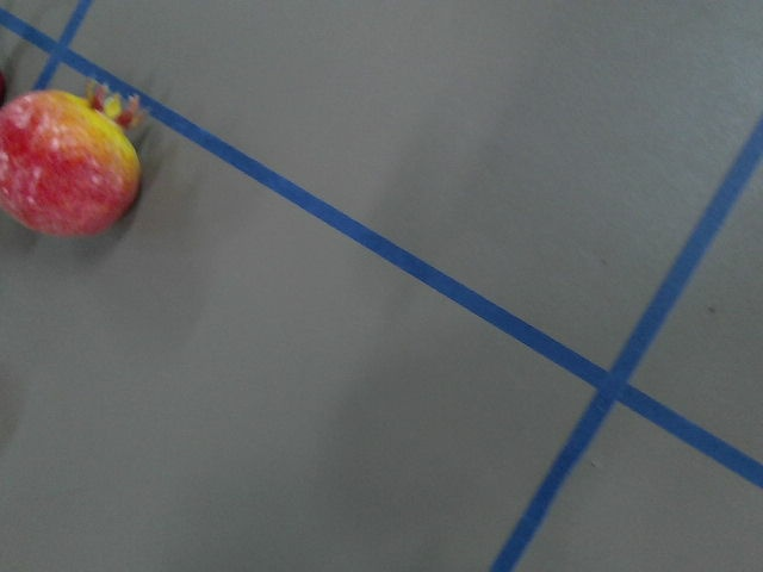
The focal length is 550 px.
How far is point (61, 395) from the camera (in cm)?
34.5
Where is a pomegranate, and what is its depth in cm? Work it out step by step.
Position in the image: (67, 162)
Opposite edges: (72, 93), (72, 235)
Span in pixels = 235 − 93 = 142 px
True span ≈ 7.7 cm
Depth = focal length × true span ÷ span in pixels = 550 × 7.7 ÷ 142 = 29.8 cm
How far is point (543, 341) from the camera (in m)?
0.286
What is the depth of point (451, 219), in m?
0.300
